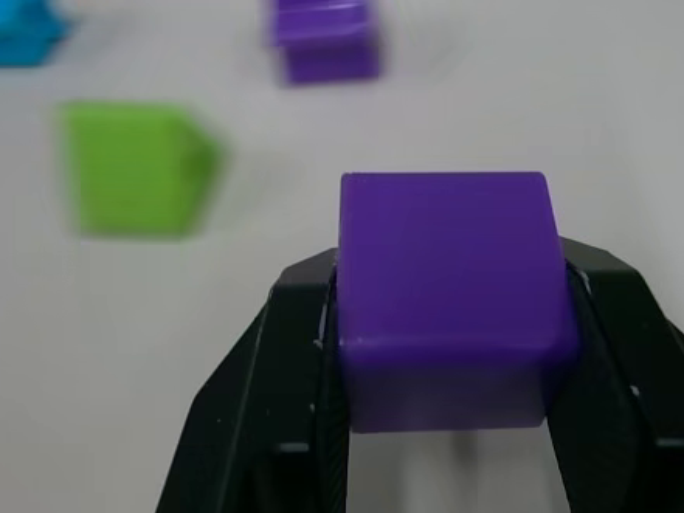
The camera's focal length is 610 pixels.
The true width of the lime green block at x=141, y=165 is 3.4 cm.
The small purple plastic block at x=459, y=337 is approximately 2.8 cm in width.
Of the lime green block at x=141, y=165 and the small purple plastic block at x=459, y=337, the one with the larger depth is the lime green block.
